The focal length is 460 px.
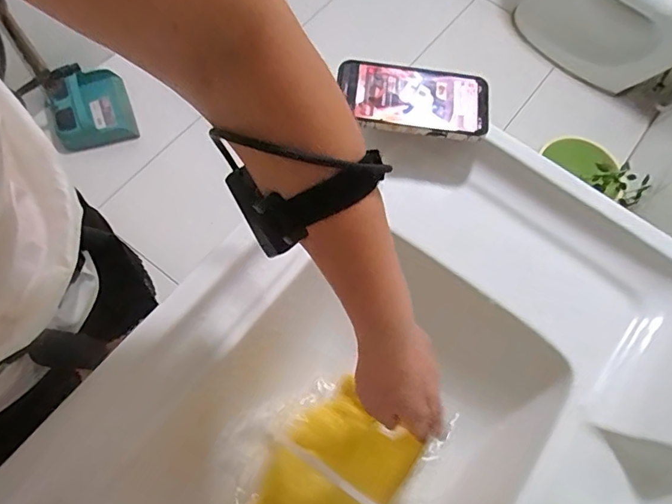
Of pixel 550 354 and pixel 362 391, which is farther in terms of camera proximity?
pixel 550 354

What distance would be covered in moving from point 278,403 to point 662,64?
154.5 centimetres

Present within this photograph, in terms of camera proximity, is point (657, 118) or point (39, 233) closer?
point (39, 233)

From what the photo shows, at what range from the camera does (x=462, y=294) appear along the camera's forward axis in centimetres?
49.0

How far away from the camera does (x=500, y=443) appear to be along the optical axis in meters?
0.492

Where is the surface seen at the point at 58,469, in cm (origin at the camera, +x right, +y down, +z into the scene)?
(-23.6, 18.5, 36.7)

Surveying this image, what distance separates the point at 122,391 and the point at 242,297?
0.453ft

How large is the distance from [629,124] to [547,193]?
4.519 ft

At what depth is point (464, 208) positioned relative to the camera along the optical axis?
1.739 feet

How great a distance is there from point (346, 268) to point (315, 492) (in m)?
0.288

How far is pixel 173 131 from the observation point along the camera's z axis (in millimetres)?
1431

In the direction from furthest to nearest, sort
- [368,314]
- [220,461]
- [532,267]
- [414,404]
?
1. [532,267]
2. [220,461]
3. [414,404]
4. [368,314]

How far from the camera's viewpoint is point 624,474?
407mm

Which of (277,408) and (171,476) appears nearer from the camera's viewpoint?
(171,476)

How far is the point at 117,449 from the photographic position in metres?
0.399

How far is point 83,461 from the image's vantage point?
0.380 meters

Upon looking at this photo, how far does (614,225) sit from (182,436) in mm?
487

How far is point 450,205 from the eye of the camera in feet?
1.748

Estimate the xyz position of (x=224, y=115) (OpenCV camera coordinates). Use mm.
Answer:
(-65, -78, 275)

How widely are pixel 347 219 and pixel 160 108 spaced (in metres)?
1.318

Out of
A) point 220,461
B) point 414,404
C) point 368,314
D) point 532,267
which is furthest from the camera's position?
point 532,267

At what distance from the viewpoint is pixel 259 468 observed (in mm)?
485

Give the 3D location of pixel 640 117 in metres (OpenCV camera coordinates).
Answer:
(0.968, -0.420, 1.579)
